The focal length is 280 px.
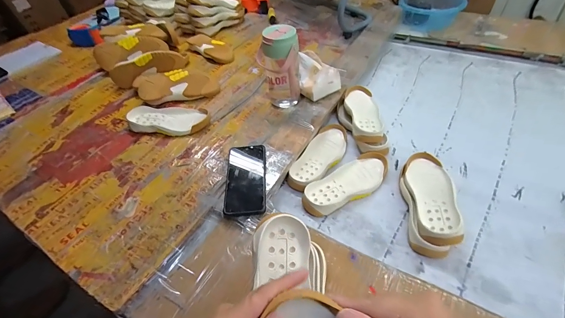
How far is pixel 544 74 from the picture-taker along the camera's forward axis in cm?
81.2

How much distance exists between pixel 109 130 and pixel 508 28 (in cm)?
132.9

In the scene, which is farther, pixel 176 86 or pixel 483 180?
pixel 176 86

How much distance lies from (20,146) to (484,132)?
1.164m

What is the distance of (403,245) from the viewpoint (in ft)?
1.630

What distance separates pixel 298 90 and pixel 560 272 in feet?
2.054

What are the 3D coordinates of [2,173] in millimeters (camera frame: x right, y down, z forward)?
(-643, 34, 669)

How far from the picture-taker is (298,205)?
1.932 ft

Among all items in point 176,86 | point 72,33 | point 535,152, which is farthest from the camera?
point 72,33

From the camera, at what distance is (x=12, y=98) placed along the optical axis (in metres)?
0.906

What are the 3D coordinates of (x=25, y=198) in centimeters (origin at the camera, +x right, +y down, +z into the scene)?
(-53.7, 8.4, 60.5)

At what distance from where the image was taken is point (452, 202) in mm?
500

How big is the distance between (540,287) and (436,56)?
76.9cm

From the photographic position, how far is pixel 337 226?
53.8 cm

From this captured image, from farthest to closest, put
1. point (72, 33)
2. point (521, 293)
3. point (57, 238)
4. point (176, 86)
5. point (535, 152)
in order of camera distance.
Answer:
1. point (72, 33)
2. point (176, 86)
3. point (535, 152)
4. point (57, 238)
5. point (521, 293)

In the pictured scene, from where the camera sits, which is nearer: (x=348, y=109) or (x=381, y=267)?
(x=381, y=267)

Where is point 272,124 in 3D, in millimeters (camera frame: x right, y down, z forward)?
(-25, -87, 706)

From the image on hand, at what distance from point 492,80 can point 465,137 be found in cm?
29.2

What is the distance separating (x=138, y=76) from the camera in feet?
2.847

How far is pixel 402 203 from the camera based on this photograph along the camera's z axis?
0.562m

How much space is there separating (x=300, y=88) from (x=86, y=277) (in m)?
0.593

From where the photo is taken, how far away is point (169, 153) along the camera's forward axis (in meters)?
0.667

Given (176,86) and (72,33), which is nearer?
(176,86)
